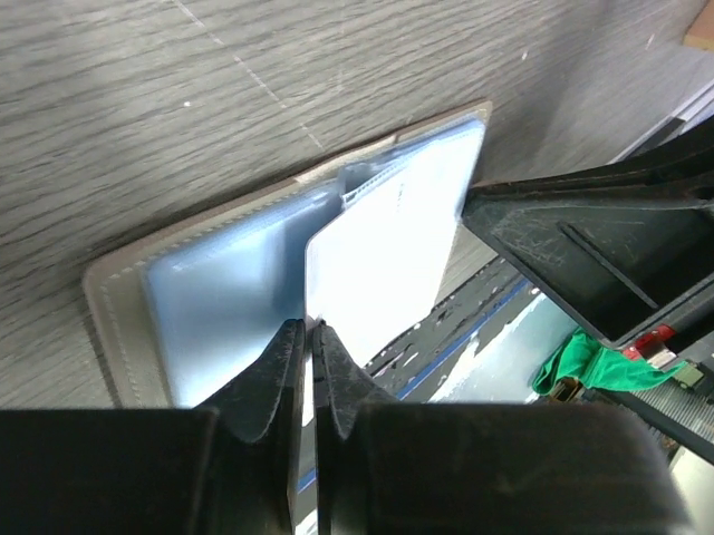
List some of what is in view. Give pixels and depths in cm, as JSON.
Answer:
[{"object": "white credit card", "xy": [380, 262], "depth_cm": 18.3}, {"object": "card holder", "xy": [210, 295], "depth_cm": 12.8}]

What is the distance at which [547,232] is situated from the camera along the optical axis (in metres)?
0.193

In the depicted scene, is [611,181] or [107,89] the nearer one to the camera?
[107,89]

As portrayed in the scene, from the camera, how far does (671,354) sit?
19.5 cm

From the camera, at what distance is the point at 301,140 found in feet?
0.419

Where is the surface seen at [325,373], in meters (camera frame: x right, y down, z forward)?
(-0.007, 0.021, 0.096)

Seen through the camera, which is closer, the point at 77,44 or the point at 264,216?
the point at 77,44

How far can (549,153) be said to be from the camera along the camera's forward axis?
0.901 feet

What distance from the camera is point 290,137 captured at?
0.406ft

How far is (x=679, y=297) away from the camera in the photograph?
0.612 ft

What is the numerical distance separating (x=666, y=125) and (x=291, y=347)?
0.478 m

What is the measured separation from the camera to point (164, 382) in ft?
0.442

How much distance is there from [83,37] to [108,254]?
0.144ft

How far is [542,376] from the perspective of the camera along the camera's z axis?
2.377ft

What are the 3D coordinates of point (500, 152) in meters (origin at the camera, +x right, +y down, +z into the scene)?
(0.065, -0.053, 0.226)

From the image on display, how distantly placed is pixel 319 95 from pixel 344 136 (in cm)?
1.8

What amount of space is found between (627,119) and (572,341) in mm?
451

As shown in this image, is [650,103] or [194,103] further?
[650,103]
